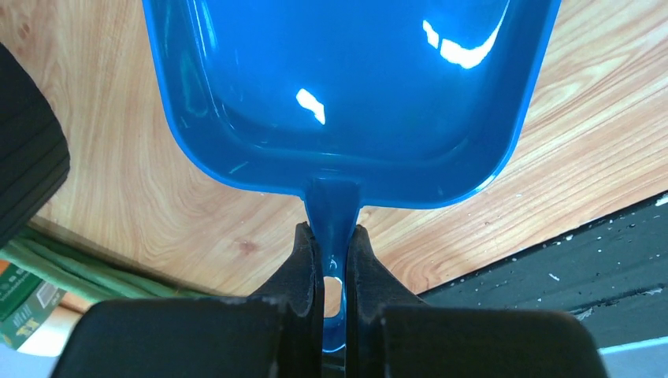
Of the point at (592, 222) and the point at (349, 220), the more remote from the camera is the point at (592, 222).
Between the point at (410, 125) and the point at (349, 220), the distance is 4 cm.
Measured from the camera, the point at (427, 197) is 12 cm away.
The 3D distance between the point at (427, 197) and the point at (592, 222) comes to 11 cm.
The 3D distance between the point at (313, 36) and the point at (424, 142) comes to 6 cm.
In this image, the depth of the point at (410, 125) is roughly 13 cm.
Along the camera's viewing axis, the point at (424, 142) is 13 cm out.
The camera's distance to the point at (313, 36) comes out to 12 cm.
